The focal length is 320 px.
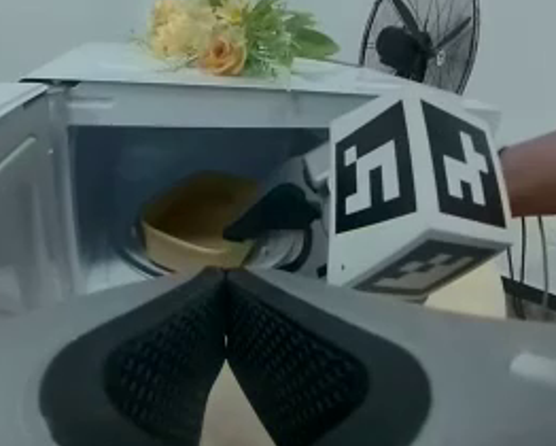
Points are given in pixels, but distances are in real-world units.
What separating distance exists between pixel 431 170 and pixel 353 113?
6.1 cm

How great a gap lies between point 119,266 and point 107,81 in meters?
0.211

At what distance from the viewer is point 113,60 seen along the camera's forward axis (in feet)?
0.737

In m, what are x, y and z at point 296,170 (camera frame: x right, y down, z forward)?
(0.013, -0.036, 0.228)

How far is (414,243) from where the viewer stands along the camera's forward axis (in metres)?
0.121

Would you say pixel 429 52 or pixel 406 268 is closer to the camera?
pixel 406 268

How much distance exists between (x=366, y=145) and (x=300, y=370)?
4.15 inches

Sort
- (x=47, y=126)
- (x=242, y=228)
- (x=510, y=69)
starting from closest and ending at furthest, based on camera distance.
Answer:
1. (x=47, y=126)
2. (x=242, y=228)
3. (x=510, y=69)

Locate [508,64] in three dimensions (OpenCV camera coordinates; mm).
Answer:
(1045, -606, 1174)

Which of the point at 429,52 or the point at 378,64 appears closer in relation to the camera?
the point at 429,52

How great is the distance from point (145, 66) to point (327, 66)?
0.237 meters

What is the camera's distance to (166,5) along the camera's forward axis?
278 mm

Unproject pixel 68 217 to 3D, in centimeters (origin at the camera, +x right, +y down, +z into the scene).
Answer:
(-15.3, 0.4, 21.3)

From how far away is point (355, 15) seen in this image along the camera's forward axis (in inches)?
54.66

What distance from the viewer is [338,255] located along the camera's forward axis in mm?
157

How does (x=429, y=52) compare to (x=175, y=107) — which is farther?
(x=429, y=52)

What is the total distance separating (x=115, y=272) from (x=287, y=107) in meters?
0.237

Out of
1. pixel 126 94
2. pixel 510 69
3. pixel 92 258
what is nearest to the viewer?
pixel 126 94

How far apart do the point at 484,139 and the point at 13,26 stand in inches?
54.15

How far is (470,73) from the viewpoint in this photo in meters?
1.250

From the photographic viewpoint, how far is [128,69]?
20.5 centimetres

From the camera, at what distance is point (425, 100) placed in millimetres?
130

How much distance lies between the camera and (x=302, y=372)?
0.083 m
